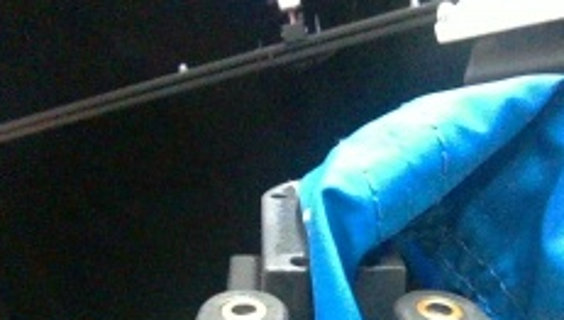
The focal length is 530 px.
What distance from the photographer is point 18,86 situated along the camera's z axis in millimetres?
1358

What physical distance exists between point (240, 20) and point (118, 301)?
0.814 meters

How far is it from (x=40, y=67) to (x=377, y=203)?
141.6 cm

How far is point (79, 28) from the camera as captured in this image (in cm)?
129.1

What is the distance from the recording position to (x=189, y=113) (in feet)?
4.169

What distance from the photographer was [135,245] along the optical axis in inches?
54.07

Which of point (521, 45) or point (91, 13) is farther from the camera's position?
point (91, 13)

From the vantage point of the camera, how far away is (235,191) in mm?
1287

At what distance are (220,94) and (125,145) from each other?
0.935 ft

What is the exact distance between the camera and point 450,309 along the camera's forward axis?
7.7 centimetres

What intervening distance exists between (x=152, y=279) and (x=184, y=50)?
600 mm

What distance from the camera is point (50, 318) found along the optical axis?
4.852 ft

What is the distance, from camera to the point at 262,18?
119.6cm

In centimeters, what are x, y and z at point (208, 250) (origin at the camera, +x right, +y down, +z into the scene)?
(-18.8, 23.1, 133.5)

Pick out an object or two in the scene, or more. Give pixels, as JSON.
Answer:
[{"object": "blue cloth", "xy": [504, 196]}]

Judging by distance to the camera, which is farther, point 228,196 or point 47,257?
point 47,257

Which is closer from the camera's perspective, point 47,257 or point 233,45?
point 233,45

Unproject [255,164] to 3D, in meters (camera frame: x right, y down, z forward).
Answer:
(-0.065, 0.013, 1.265)
